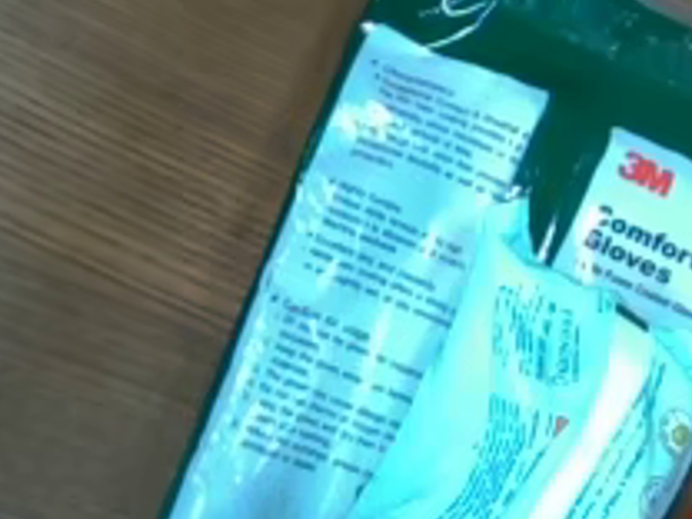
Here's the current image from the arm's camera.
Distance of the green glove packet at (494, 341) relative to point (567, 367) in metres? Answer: About 0.018 meters.
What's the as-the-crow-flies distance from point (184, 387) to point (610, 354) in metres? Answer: About 0.110 meters.
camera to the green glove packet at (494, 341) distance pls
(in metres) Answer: About 0.256 meters.
